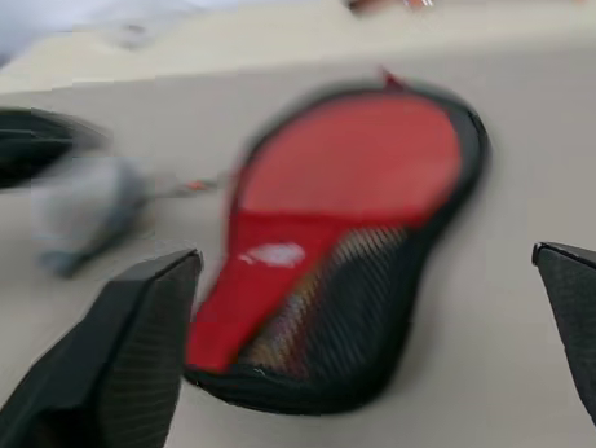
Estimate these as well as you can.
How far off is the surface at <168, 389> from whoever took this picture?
About 3.4 inches.
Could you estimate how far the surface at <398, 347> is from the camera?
About 9.3 inches.
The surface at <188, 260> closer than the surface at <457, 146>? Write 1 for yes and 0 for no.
1
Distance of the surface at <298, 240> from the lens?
It's about 11.5 inches away.
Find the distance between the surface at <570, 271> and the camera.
Looks like 3.6 inches.
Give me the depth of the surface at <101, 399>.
It's about 2.4 inches away.
